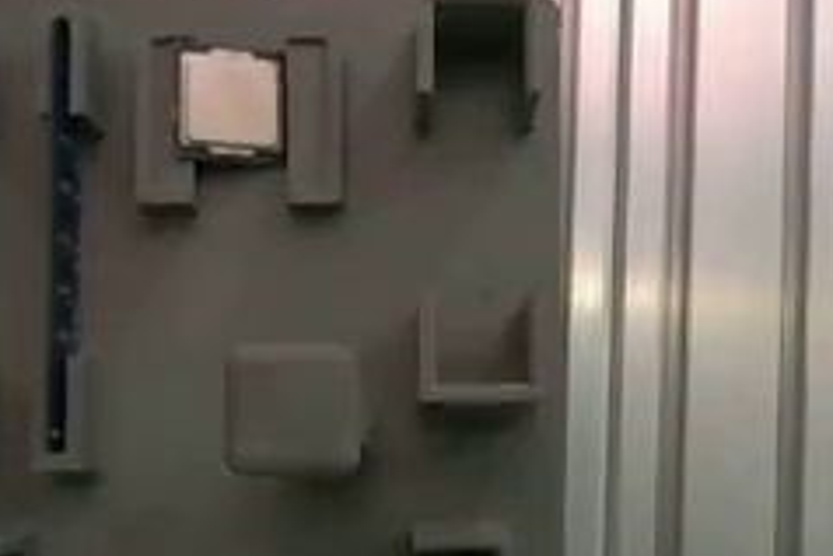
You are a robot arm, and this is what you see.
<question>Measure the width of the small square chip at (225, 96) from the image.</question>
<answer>about 3.1 centimetres</answer>
